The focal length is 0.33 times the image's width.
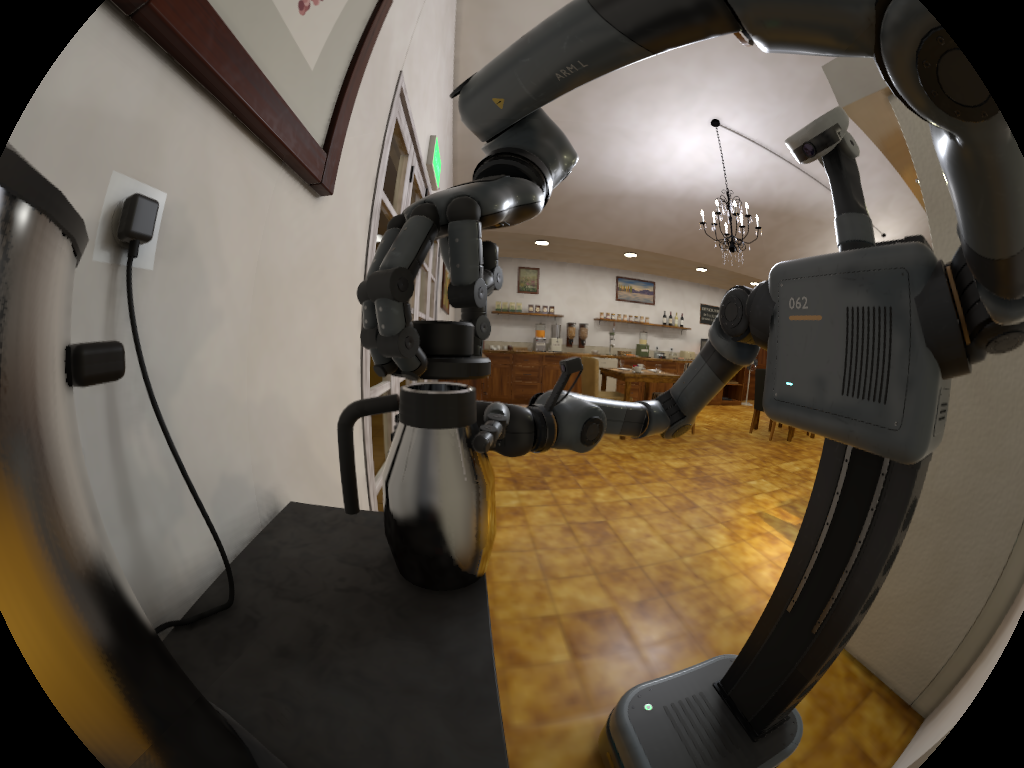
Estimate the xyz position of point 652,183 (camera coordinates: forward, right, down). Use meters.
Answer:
(3.267, 1.663, -2.373)

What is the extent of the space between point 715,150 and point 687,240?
1834 millimetres

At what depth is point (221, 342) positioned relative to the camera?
30.3 cm

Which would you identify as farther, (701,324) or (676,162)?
(701,324)

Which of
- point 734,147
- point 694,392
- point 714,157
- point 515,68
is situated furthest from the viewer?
point 714,157

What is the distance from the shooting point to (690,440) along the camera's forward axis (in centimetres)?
372.0

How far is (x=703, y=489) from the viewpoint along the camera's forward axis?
2.322m

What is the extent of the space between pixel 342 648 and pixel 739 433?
511.3 cm

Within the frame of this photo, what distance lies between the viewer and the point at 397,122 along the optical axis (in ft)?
3.097

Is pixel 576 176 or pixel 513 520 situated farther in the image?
pixel 576 176

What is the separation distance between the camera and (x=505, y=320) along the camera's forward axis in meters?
6.058

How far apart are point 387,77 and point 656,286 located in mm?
6662

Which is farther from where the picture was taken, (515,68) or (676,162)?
(676,162)

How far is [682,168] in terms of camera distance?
293.6 cm

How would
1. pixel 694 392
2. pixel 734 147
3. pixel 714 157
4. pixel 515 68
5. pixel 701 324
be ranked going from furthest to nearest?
pixel 701 324
pixel 714 157
pixel 734 147
pixel 694 392
pixel 515 68

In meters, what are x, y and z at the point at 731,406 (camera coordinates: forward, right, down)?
(6.203, 4.730, 0.485)

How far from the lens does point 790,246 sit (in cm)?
386.3

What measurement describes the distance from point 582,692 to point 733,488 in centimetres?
222.8

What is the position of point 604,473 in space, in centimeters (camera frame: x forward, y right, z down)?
(273.3, 78.8, 76.2)

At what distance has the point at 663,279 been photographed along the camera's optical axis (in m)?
6.325

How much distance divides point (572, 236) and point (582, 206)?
68.0 centimetres

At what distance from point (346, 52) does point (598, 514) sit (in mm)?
2404

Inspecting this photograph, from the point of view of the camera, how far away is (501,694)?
29.45 inches
